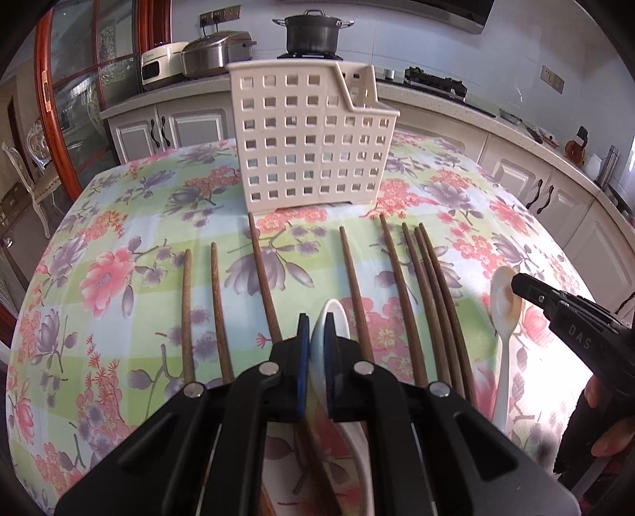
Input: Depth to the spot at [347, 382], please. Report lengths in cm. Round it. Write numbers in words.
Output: Seven centimetres.
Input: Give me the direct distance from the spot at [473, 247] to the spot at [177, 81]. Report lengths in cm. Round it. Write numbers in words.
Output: One hundred twenty-six centimetres.
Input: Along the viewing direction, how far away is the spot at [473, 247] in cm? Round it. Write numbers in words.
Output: Twenty-three centimetres.
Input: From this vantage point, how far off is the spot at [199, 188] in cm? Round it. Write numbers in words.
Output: Twenty-eight centimetres.
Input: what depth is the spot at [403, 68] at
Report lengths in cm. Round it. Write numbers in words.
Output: Eighty-three centimetres.
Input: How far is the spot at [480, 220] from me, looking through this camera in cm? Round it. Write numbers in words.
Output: Twenty-seven centimetres.
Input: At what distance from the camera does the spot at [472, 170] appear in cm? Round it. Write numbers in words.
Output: Thirty-nine centimetres.
